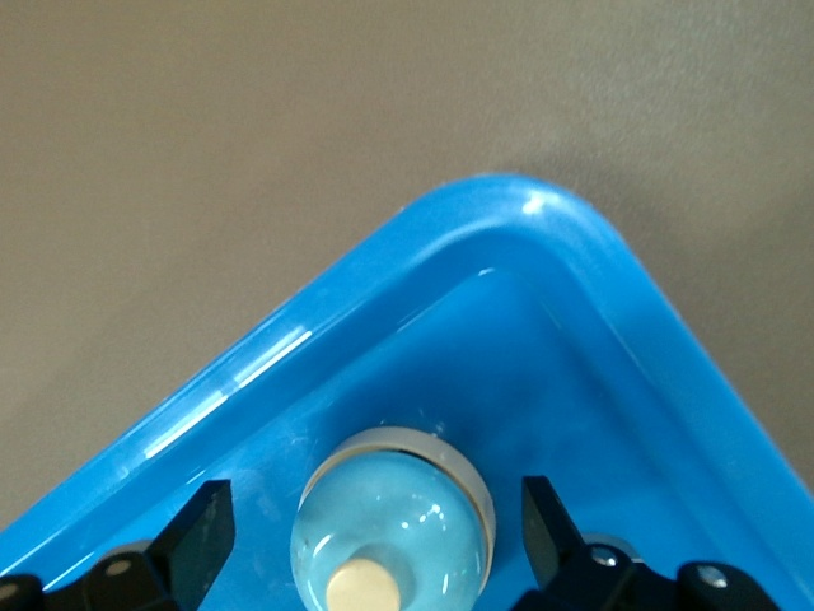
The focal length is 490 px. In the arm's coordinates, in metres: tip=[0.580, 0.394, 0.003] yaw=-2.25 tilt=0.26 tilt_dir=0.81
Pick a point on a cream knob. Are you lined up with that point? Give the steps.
Cream knob: at (363, 587)
Going straight down, the gripper lands at: (377, 486)
Offset right in the picture ≈ 0.008 m, ignoring height (the point only appears left of the landing spot because of the viewpoint)
Offset up in the picture ≈ -0.009 m
Picture right, in the arm's axes = (cos(yaw), sin(yaw)) = (cos(-2.25), sin(-2.25)) = (-0.628, -0.778)
Picture up, in the arm's axes = (-sin(yaw), cos(yaw)) = (0.778, -0.628)
Move = offset right × picture right + offset up × picture up = 0.008 × (-0.628, -0.778) + (-0.009) × (0.778, -0.628) = (-0.012, -0.001) m
Target = tip + move = (0.580, 0.394) + (-0.012, -0.001) = (0.568, 0.393) m
Length of the move = √((-0.012)² + (-0.001)²) = 0.012 m
Lined up (within 0.02 m)? 0.012 < 0.02, so yes
